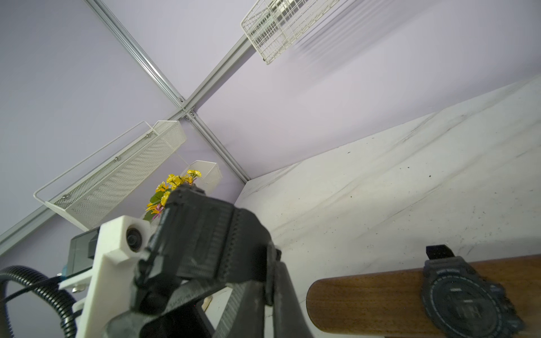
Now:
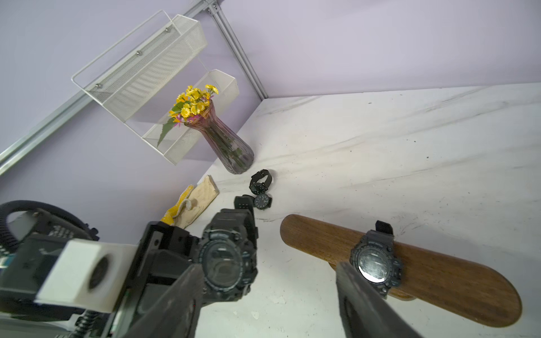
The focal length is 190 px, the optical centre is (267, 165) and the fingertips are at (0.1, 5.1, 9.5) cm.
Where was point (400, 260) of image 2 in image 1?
[496, 284]
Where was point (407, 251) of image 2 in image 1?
[493, 269]
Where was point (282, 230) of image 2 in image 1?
[310, 310]
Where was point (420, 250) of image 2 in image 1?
[509, 261]
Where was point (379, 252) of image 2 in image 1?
[461, 283]
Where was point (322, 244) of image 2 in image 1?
[374, 307]
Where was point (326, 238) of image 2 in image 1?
[375, 296]
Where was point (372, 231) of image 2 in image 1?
[429, 261]
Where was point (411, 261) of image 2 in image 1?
[509, 281]
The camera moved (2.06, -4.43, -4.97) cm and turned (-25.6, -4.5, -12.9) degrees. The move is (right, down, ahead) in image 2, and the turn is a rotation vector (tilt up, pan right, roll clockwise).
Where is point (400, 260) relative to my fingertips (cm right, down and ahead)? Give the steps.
Match in image 1: (496, 284)
Lens distortion: small
Without the rotation = (496, 284) rotated by (25.6, 4.5, 12.9) degrees = (462, 233)
Shift in x = 462 − 400 = 62 px
Pixels from centre = 462 − 267 = 195 px
Depth = (focal length × move right − pixels from centre × move ahead) ÷ shift = (190 × 2.06 − 195 × (-4.97)) ÷ 62 = (391.4 − (-969.15)) ÷ 62 = 1360.55 ÷ 62 = 21.9 cm
Right of the camera ≈ 15.5 cm
Down from the camera ≈ 10.3 cm
From the fingertips = (right, down, depth) − fingertips = (15.5, 10.3, 21.9) − (0.1, 5.1, 9.5) = (15.4, 5.2, 12.4) cm
Between the fingers? no
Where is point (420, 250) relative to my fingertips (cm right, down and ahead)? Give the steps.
Match in image 1: (509, 261)
Lens distortion: small
Without the rotation = (509, 261) rotated by (25.6, 4.5, 12.9) degrees = (488, 221)
Shift in x = 488 − 420 = 68 px
Pixels from centre = 488 − 267 = 221 px
Depth = (focal length × move right − pixels from centre × move ahead) ÷ shift = (190 × 2.06 − 221 × (-4.97)) ÷ 68 = (391.4 − (-1098.37)) ÷ 68 = 1489.77 ÷ 68 = 21.9 cm
Right of the camera ≈ 17.7 cm
Down from the camera ≈ 9.3 cm
From the fingertips = (right, down, depth) − fingertips = (17.7, 9.3, 21.9) − (0.1, 5.1, 9.5) = (17.6, 4.2, 12.4) cm
Between the fingers? no
